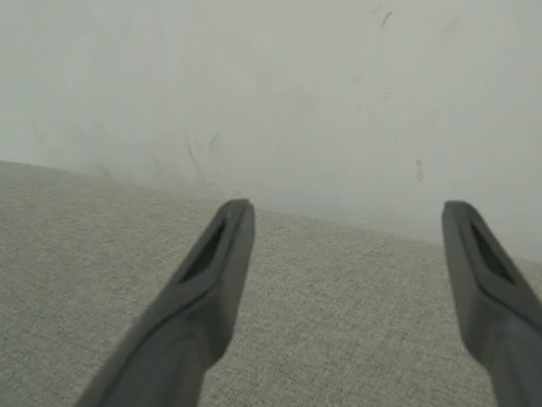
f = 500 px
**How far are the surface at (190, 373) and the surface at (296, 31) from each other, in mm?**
roughly 378 millimetres

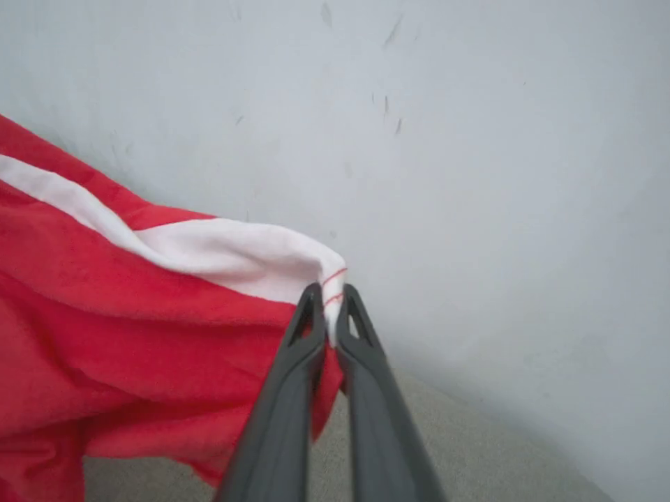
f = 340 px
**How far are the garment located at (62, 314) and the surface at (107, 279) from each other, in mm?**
roughly 29 millimetres

